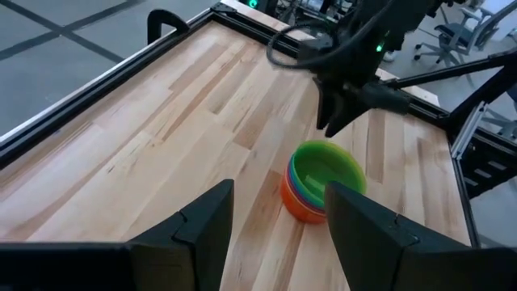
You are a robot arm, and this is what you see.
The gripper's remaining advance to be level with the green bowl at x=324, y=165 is 27.8 cm.
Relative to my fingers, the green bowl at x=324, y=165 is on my right.
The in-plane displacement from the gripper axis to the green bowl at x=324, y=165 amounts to 8.8 cm to the right and 10.9 cm down.
